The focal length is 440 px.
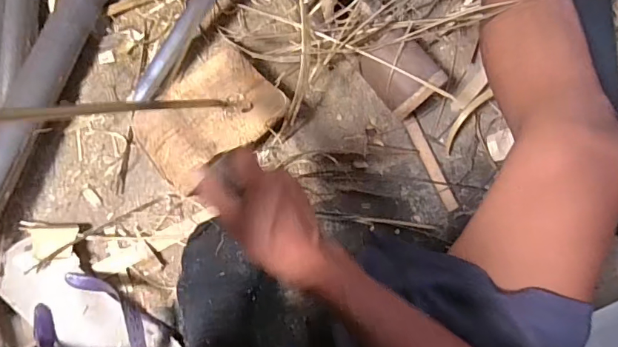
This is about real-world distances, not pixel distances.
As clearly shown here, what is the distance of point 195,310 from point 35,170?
0.260 meters

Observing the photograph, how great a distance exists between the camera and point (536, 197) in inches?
16.59

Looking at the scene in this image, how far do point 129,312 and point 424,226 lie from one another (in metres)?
0.376

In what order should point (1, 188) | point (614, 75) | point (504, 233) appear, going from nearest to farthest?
point (504, 233) < point (1, 188) < point (614, 75)

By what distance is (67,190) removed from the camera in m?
0.558

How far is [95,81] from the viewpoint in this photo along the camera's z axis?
1.838 ft

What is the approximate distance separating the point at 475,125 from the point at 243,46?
32.8 centimetres

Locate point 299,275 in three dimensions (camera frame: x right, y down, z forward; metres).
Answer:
(-0.007, 0.084, 0.372)

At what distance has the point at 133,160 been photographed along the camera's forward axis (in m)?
0.568

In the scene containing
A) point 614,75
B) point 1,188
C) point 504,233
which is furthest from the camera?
point 614,75

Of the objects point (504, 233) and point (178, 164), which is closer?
point (504, 233)

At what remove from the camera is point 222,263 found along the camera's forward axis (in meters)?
0.539

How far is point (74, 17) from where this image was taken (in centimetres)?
54.7

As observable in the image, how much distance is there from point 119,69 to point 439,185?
0.442 m

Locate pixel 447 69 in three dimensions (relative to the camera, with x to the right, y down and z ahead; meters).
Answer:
(0.191, -0.144, 0.598)

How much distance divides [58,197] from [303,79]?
1.097ft

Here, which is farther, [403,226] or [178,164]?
[403,226]

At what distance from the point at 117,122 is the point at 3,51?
15.1 centimetres

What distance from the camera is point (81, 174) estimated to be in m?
0.560

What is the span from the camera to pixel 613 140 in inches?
15.98

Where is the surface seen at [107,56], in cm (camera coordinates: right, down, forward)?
(-25.3, -14.9, 56.3)

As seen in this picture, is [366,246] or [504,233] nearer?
[504,233]

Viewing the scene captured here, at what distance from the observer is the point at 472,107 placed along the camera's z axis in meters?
0.567
